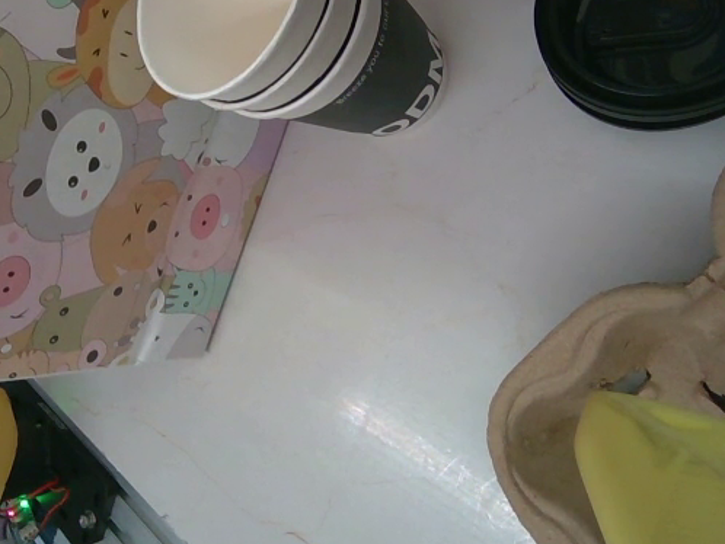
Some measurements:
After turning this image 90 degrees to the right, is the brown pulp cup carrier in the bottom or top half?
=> Bottom.
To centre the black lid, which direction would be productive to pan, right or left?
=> Right.
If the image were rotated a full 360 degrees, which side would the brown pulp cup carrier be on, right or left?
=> Right.
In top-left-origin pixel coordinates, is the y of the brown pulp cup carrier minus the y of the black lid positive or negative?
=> Positive.
